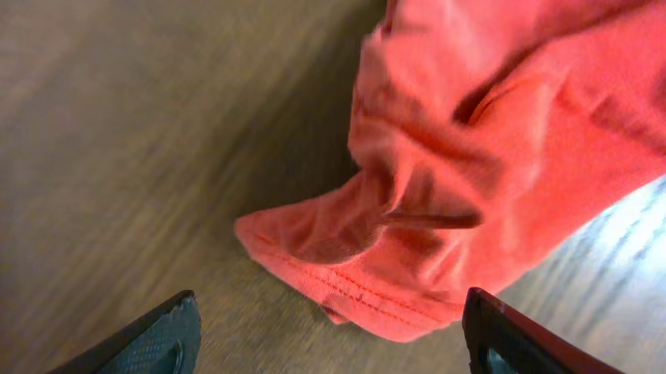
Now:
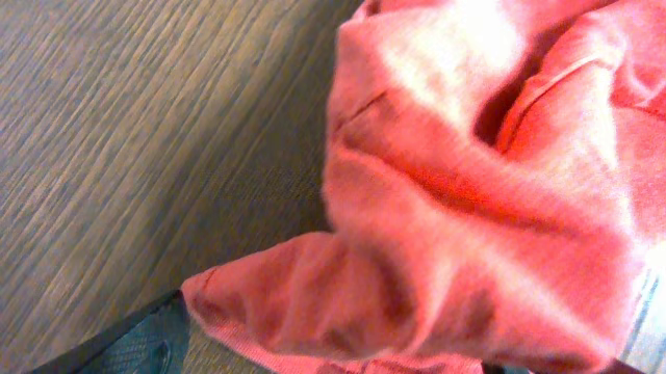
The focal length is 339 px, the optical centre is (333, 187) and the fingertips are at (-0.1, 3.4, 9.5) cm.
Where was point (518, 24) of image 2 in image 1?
[498, 46]
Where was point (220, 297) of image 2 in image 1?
[264, 230]
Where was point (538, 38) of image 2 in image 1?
[511, 56]
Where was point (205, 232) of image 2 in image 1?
[253, 186]
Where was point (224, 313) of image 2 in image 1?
[266, 239]
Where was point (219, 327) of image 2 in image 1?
[260, 252]
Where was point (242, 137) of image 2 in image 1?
[284, 118]
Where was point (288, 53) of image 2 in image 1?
[322, 55]
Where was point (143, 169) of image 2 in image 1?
[209, 137]
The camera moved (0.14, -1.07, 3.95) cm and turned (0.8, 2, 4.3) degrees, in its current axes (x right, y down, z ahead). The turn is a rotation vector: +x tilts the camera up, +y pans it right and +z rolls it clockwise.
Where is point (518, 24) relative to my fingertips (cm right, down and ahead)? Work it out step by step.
Same point in image 1: (498, 46)
Lens distortion: small
Without the rotation = (498, 46) rotated by (-0.8, -2, -4.3) degrees = (472, 42)
Parallax in x = 472 - 518 = -46 px
Pixels from centre = 472 - 333 = 139 px
Depth = (focal length · move right - pixels from centre · move ahead) / parallax = (339 · 0.14 - 139 · 3.95) / (-46) = (47.46 - 549.05) / (-46) = -501.59 / (-46) = 10.9 cm
Right of the camera = (x - centre x) · depth / focal length = (518 - 333) · 10.9 / 339 = 5.9 cm
Down from the camera = (y - centre y) · depth / focal length = (24 - 187) · 10.9 / 339 = -5.2 cm
Offset = (right, down, depth) - fingertips = (5.9, -5.2, 10.9) - (-0.1, 3.4, 9.5) = (6.0, -8.6, 1.4) cm
Between the fingers? no
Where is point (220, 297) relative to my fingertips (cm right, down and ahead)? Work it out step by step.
Same point in image 1: (264, 230)
Lens distortion: small
Without the rotation = (264, 230) rotated by (-0.8, -2, -4.3) degrees = (255, 241)
Parallax in y = 241 - 297 = -56 px
Pixels from centre = 241 - 187 = 54 px
Depth = (focal length · move down - pixels from centre · move ahead) / parallax = (339 · (-1.07) - 54 · 3.95) / (-56) = (-362.73 - 213.3) / (-56) = -576.03 / (-56) = 10.3 cm
Right of the camera = (x - centre x) · depth / focal length = (220 - 333) · 10.3 / 339 = -3.4 cm
Down from the camera = (y - centre y) · depth / focal length = (297 - 187) · 10.3 / 339 = 3.3 cm
Offset = (right, down, depth) - fingertips = (-3.4, 3.3, 10.3) - (-0.1, 3.4, 9.5) = (-3.3, -0.1, 0.8) cm
Between the fingers? maybe
